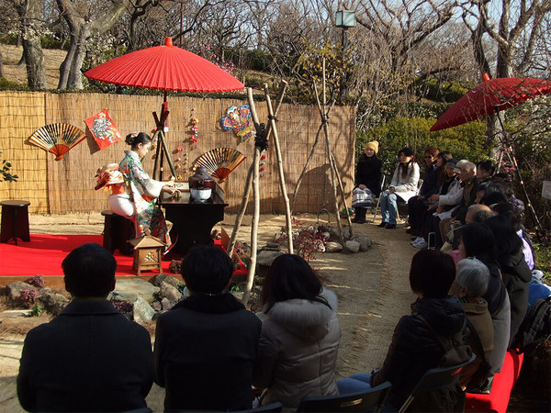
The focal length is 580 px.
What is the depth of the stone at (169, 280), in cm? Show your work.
Opposite edges: (153, 281), (183, 283)
True span: about 29.5 cm
Apparent span = sqrt((183 - 153)^2 + (283 - 281)^2) = 30 px
Depth = focal length * true span / apparent span = 580 * 29.5 / 30 = 570.3 cm
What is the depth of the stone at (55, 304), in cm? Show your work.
Opposite edges: (40, 293), (64, 308)
True span: about 24.3 cm
Apparent span = sqrt((64 - 40)^2 + (308 - 293)^2) = 28 px
Depth = focal length * true span / apparent span = 580 * 24.3 / 28 = 503.4 cm
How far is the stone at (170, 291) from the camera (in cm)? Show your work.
Opposite edges: (159, 286), (181, 298)
True span: about 23.0 cm
Apparent span = sqrt((181 - 159)^2 + (298 - 286)^2) = 25 px
Depth = focal length * true span / apparent span = 580 * 23.0 / 25 = 533.6 cm
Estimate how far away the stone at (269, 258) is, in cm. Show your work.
Opposite edges: (258, 252), (281, 254)
True span: about 24.4 cm
Apparent span = sqrt((281 - 258)^2 + (254 - 252)^2) = 23 px
Depth = focal length * true span / apparent span = 580 * 24.4 / 23 = 615.3 cm
